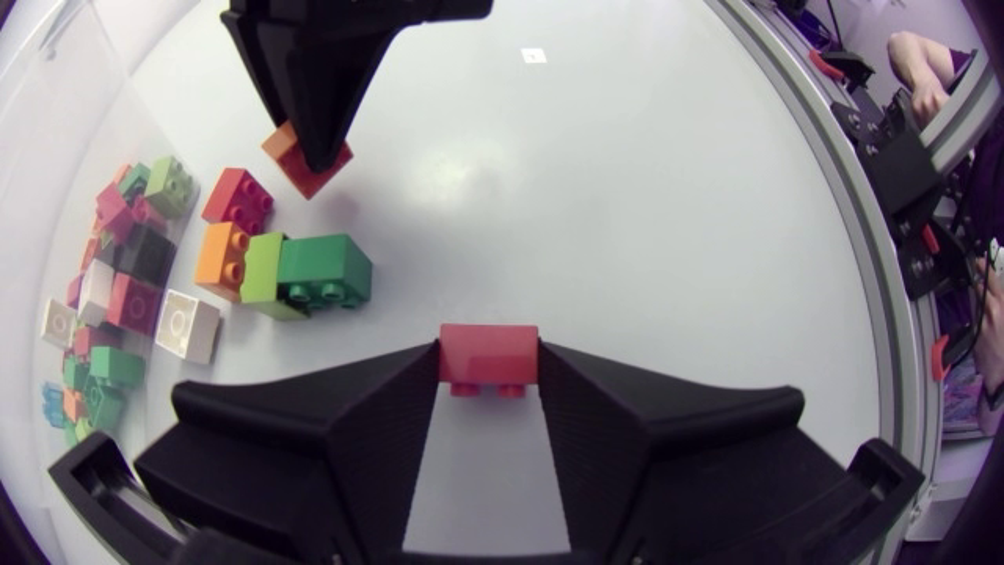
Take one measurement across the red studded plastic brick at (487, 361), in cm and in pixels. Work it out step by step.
Physical size ~ 1.8 cm
Edge pixels: (487, 384), (489, 325)
Size in the image = sqrt((489 - 487)**2 + (384 - 325)**2) = 59 px
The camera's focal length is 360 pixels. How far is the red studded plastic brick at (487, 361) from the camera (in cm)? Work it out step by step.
Distance from the camera = focal length * physical size / size in the image = 360 * 1.8 / 59 = 11.0 cm
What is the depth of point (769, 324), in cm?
14.0
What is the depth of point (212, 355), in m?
0.14
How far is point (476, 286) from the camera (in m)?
0.15
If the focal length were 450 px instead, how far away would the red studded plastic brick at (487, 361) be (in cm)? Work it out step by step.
Distance from the camera = focal length * physical size / size in the image = 450 * 1.8 / 59 = 13.7 cm
